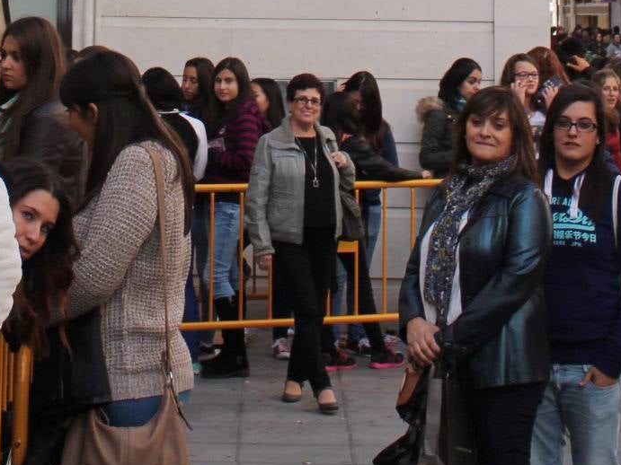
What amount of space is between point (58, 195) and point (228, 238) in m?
5.19

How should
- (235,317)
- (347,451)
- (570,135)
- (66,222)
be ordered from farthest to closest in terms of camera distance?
1. (235,317)
2. (347,451)
3. (570,135)
4. (66,222)

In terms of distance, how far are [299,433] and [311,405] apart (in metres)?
0.66

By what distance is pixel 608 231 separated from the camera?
5419 millimetres

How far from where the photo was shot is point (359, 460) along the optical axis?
750cm

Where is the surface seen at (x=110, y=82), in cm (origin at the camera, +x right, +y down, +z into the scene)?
(-61, -46, 470)

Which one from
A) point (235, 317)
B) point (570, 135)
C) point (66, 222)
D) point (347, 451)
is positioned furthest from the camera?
point (235, 317)

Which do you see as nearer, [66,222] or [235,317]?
[66,222]

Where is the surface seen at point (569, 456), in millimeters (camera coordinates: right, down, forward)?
(1278, 1111, 7789)

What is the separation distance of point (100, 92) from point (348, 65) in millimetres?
6864

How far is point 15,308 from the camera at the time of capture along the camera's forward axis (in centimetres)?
450

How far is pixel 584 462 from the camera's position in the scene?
17.4ft

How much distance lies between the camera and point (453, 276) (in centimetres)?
517

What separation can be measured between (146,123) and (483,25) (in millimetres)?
7132

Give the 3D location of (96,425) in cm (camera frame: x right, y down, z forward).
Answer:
(-63, 57, 453)

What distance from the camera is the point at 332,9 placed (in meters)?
11.4

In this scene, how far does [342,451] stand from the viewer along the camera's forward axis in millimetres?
7690

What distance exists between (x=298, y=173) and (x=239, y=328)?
1.33 metres

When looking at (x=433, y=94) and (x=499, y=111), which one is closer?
(x=499, y=111)

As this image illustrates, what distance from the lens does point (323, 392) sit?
8.43 metres

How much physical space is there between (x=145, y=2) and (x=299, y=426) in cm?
431

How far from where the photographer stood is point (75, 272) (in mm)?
4504

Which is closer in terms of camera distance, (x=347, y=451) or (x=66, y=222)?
(x=66, y=222)
